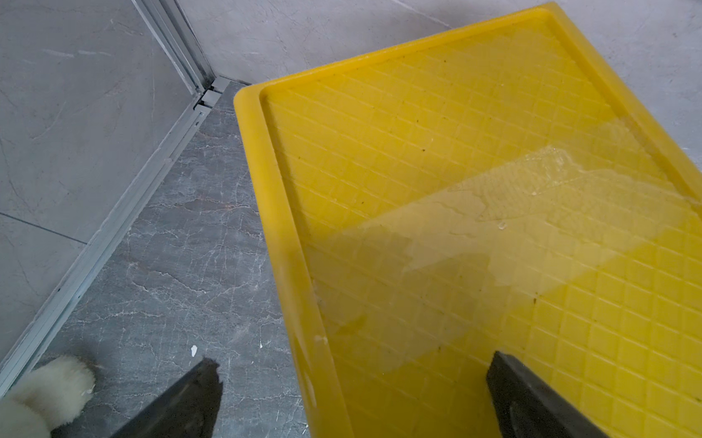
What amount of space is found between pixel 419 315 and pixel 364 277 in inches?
0.91

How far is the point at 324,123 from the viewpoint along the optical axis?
12.8cm

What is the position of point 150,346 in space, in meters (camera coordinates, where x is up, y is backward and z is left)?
(-0.128, -0.306, 0.216)

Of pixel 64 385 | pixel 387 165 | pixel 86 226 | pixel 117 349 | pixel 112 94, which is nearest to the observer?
pixel 387 165

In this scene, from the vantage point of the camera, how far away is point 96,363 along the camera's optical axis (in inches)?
11.86

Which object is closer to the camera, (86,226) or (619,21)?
(619,21)

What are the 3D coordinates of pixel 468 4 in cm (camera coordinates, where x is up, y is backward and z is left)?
(17.6, -24.4, -10.3)

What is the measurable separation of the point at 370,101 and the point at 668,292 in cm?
13.7

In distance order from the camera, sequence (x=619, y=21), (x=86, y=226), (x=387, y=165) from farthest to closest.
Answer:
(x=86, y=226), (x=619, y=21), (x=387, y=165)

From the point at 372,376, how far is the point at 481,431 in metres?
0.037

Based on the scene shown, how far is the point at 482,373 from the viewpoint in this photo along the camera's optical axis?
0.092m

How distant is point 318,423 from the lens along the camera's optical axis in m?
0.086

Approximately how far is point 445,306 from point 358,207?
4.7cm

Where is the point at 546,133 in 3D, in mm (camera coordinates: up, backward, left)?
(36, -126, -89)

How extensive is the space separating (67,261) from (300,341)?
0.461 m

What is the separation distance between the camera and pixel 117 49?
13.84 inches

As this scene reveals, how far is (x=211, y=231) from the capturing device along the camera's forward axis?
350mm

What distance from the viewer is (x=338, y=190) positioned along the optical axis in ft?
0.380

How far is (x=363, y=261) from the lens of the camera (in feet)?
0.345

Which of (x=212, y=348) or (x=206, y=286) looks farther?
(x=206, y=286)

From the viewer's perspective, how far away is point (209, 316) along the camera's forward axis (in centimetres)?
31.5

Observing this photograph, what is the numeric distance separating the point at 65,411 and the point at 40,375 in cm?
4.0

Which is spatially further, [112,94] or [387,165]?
[112,94]
